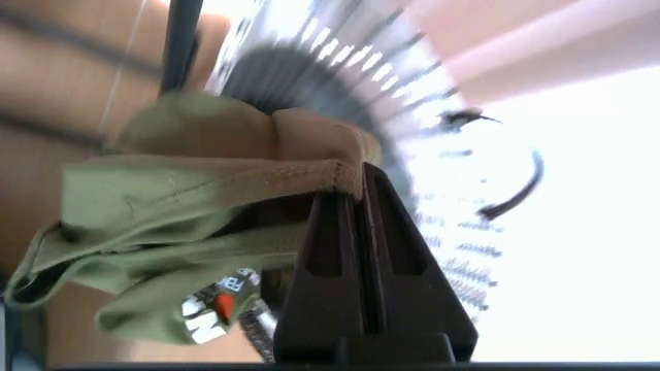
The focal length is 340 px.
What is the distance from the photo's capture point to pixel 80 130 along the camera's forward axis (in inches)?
22.19

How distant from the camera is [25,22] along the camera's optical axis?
522 millimetres

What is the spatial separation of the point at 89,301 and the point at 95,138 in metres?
0.282

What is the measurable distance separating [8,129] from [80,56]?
16.1 centimetres

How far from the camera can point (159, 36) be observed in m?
0.614

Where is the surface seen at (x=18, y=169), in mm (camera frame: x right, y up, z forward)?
(-502, 30, 527)

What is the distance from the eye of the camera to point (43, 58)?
0.534 m

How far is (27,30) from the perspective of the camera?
1.717ft

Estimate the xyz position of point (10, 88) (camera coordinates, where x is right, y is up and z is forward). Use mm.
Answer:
(-505, 159, 518)

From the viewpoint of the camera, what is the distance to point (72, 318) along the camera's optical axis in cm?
54.9

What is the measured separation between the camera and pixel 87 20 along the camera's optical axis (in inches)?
21.93

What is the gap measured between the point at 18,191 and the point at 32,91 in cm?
16.4

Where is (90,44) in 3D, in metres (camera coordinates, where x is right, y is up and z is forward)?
(-0.411, 0.247, 0.562)

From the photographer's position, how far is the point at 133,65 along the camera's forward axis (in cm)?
59.4

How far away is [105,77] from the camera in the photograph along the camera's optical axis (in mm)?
575

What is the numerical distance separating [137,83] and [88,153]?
0.149m
